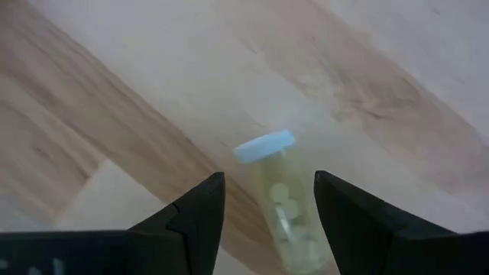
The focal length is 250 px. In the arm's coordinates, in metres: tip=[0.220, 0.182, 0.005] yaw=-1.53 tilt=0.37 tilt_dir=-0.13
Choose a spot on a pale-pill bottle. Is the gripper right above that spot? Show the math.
Pale-pill bottle: pixel (282, 200)
Spot straight below the gripper: (264, 177)
Offset right in the image ≈ 0.010 m
Offset up in the image ≈ -0.012 m
Image right, in the arm's axes = (cos(yaw), sin(yaw)) = (cos(-1.53), sin(-1.53)) = (0.041, -0.999)
Image up, in the arm's axes = (-sin(yaw), cos(yaw)) = (0.999, 0.041)
Move = offset right * image right + offset up * image up = 0.010 * (0.041, -0.999) + (-0.012) * (0.999, 0.041) = (-0.012, -0.010) m
Target = tip + move = (0.220, 0.182) + (-0.012, -0.010) = (0.208, 0.172) m
Distance to move = sqrt((-0.012)^2 + (-0.010)^2) = 0.016 m
Lined up (within 0.02 m)? 0.016 < 0.02, so yes
